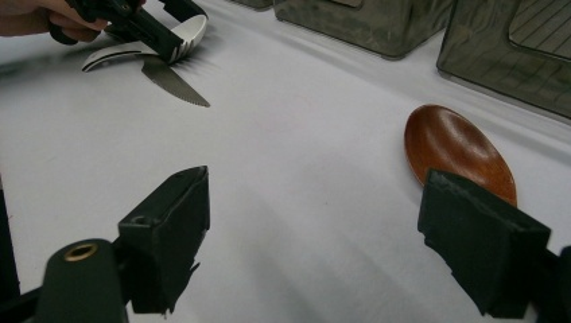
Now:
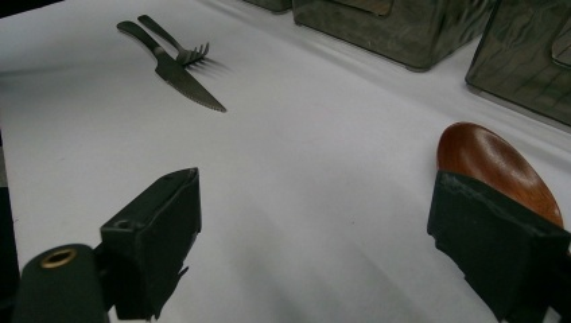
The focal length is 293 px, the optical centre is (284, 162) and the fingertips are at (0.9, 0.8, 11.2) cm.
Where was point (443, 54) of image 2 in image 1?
[417, 42]
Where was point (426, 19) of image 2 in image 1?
[396, 10]
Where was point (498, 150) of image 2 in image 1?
[462, 129]
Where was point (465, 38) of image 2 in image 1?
[437, 26]
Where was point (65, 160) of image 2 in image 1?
[56, 159]
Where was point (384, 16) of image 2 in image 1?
[358, 8]
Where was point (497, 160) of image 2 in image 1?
[461, 139]
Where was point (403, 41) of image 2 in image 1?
[378, 31]
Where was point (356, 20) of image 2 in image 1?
[333, 13]
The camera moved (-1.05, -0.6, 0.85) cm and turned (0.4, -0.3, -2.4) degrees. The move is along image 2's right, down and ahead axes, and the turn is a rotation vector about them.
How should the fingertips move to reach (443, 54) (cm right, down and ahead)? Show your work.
Same point in image 1: (417, 42)
Lens distortion: small
Corrected for the turn = (417, 42) rotated by (-0.4, 0.3, 2.4) degrees = (423, 50)
Disparity in x = 423 - 443 = -20 px
Pixels from centre = 423 - 284 = 139 px
Depth = (focal length · move right - pixels from centre · move ahead) / disparity = (293 · (-1.05) - 139 · 0.85) / (-20) = (-307.65 - 118.15) / (-20) = -425.8 / (-20) = 21.3 cm
Right of the camera ≈ 11.7 cm
Down from the camera ≈ -8.0 cm
Offset = (right, down, depth) - fingertips = (11.7, -8.0, 21.3) - (0.9, 0.8, 11.2) = (10.8, -8.8, 10.1) cm
If I closed now, would that point be between the fingertips? no
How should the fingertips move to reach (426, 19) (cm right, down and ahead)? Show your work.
Same point in image 1: (396, 10)
Lens distortion: small
Corrected for the turn = (396, 10) rotated by (-0.4, 0.3, 2.4) degrees = (404, 17)
Disparity in x = 404 - 426 = -22 px
Pixels from centre = 404 - 284 = 120 px
Depth = (focal length · move right - pixels from centre · move ahead) / disparity = (293 · (-1.05) - 120 · 0.85) / (-22) = (-307.65 - 102) / (-22) = -409.65 / (-22) = 18.6 cm
Right of the camera = (x - centre x) · depth / focal length = (426 - 284) · 18.6 / 293 = 9.0 cm
Down from the camera = (y - centre y) · depth / focal length = (19 - 162) · 18.6 / 293 = -9.1 cm
Offset = (right, down, depth) - fingertips = (9.0, -9.1, 18.6) - (0.9, 0.8, 11.2) = (8.1, -9.9, 7.4) cm
If I closed now, would that point be between the fingertips? no
